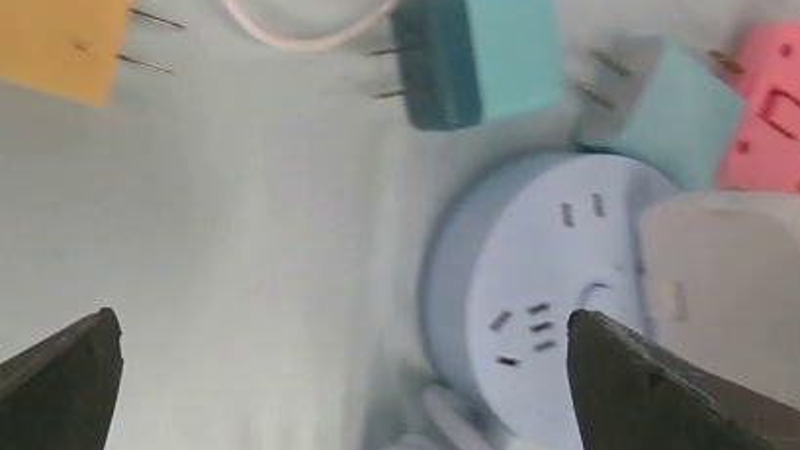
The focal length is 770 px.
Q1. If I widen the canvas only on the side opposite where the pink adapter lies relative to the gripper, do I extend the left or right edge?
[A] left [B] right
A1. [A] left

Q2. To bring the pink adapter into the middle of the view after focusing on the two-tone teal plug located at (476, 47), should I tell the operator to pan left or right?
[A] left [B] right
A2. [B] right

